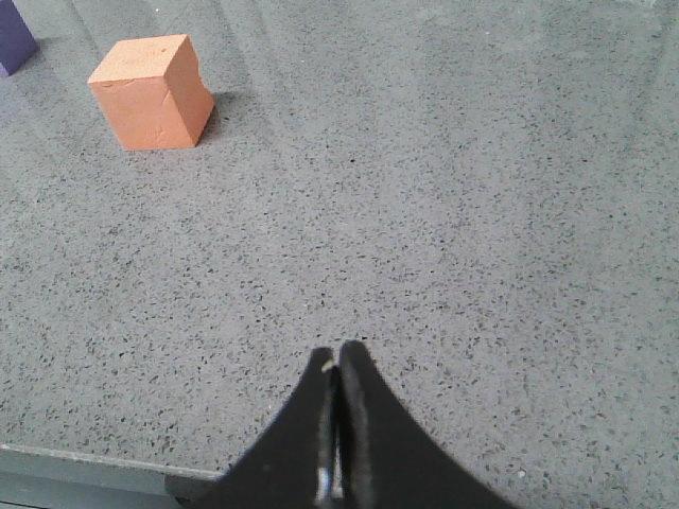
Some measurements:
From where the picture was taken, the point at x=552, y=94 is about 0.383 m away.
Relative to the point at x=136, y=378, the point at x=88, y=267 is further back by 0.063 m.
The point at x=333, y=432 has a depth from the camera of 0.084 m.
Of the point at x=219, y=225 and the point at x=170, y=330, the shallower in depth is the point at x=170, y=330.
